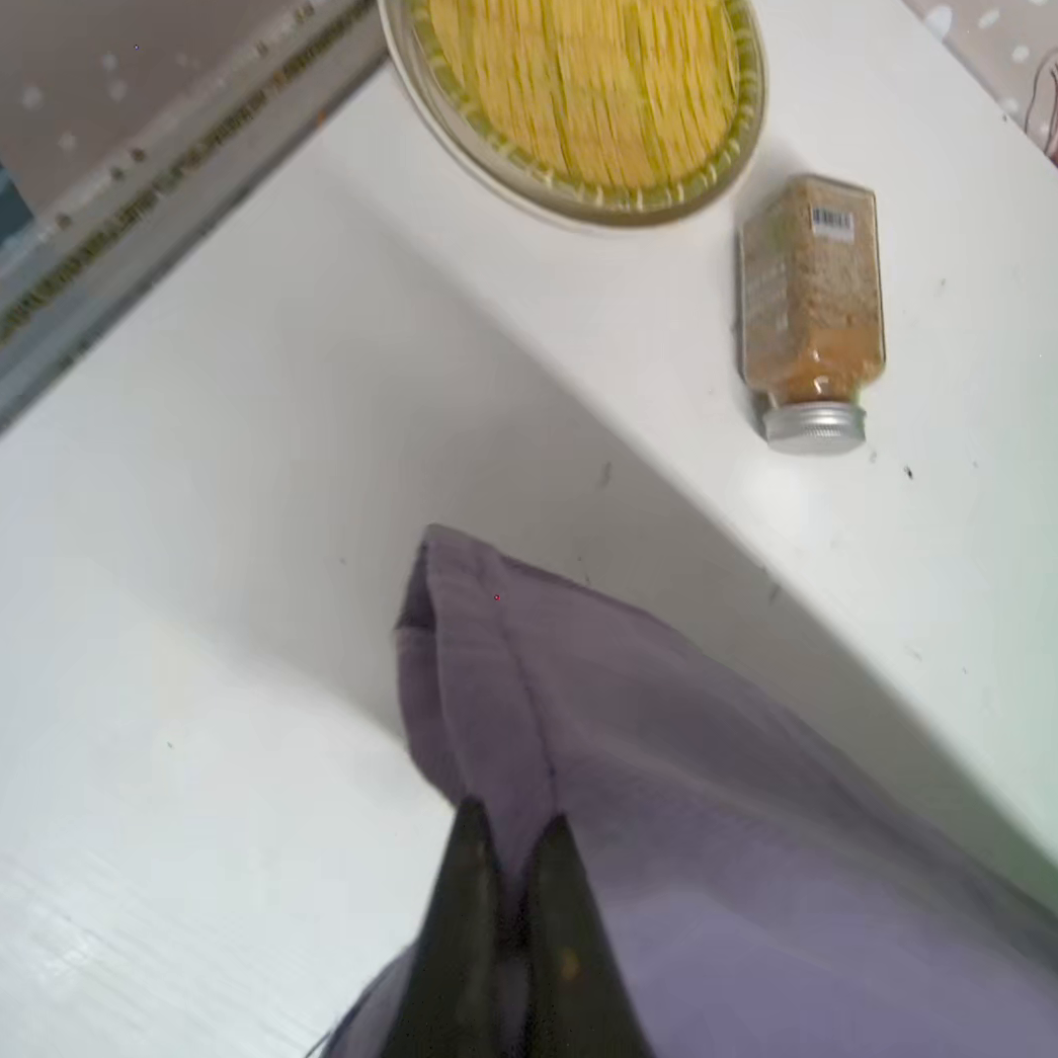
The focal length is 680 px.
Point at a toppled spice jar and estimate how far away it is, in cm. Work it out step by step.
Location: (808, 242)
Opposite edges: (808, 175), (816, 452)
Size in the image = √((816 - 808)² + (452 - 175)²) = 277 px
Real size ≈ 11.8 cm
Distance from the camera = focal length × real size / size in the image = 680 × 11.8 / 277 = 29.0 cm
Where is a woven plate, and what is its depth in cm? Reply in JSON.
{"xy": [565, 10], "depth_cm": 33.3}
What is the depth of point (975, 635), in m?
0.353
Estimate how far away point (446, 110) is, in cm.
28.5
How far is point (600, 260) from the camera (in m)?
0.326
